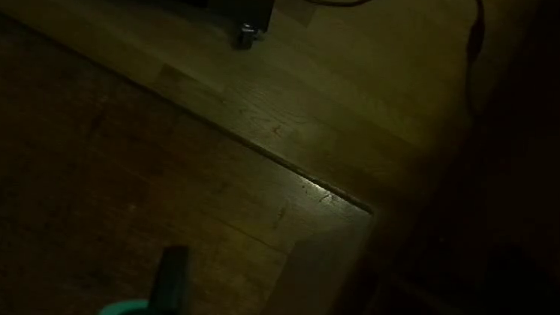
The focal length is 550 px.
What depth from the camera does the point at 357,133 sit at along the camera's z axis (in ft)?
4.486

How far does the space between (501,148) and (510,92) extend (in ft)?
0.558

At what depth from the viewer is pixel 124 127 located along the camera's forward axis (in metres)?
0.465

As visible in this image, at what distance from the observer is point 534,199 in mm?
1126

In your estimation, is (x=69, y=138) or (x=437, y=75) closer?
(x=69, y=138)

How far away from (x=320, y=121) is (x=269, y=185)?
33.35 inches

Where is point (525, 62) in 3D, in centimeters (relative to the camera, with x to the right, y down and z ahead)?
(59.0, -22.7, 140.6)

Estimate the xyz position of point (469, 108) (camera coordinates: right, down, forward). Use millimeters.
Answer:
(474, -121, 1442)

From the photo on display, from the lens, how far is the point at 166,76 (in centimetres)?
123.3

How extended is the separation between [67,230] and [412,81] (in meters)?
1.095

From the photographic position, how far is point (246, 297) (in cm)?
50.4

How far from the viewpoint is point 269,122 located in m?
1.303

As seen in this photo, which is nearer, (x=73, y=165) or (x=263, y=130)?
(x=73, y=165)

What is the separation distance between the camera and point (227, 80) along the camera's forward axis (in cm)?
127.0

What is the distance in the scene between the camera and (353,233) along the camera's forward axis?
0.532 meters

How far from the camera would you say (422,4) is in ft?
4.553

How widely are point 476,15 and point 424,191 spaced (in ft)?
1.480

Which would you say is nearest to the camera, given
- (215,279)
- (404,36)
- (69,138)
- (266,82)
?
(69,138)

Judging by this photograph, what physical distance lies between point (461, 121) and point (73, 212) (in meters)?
1.177

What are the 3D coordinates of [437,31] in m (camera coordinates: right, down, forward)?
(0.380, -0.306, 1.403)

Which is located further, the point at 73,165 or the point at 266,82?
the point at 266,82

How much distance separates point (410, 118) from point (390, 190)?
0.606 ft

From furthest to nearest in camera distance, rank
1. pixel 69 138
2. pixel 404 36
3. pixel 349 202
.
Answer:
1. pixel 404 36
2. pixel 349 202
3. pixel 69 138
